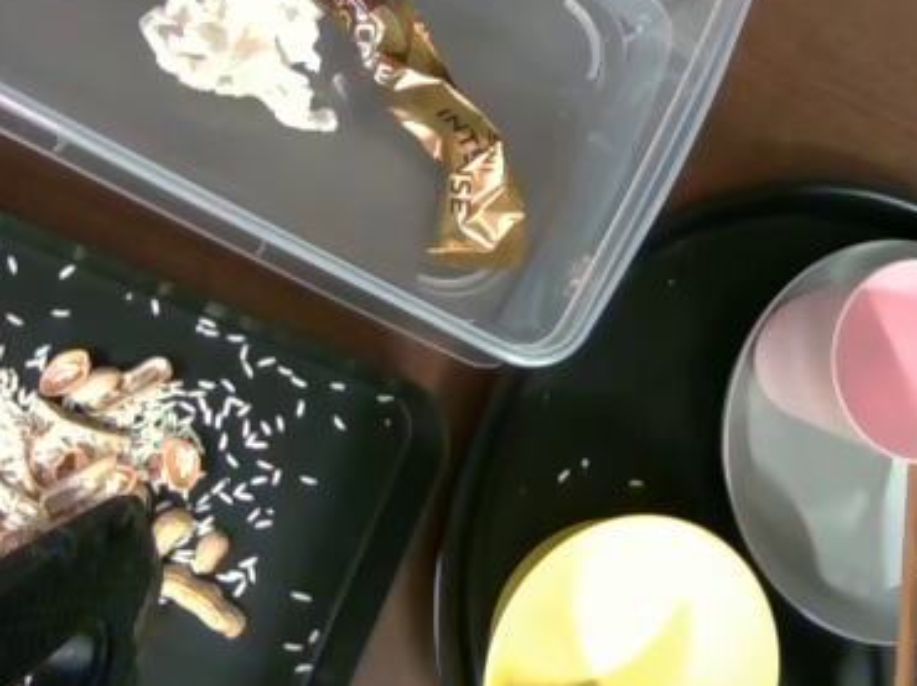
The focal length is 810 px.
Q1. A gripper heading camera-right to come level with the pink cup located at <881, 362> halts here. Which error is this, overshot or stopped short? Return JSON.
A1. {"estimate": "stopped short"}

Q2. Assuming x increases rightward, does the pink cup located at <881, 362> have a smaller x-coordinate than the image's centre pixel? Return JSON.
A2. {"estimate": "no"}

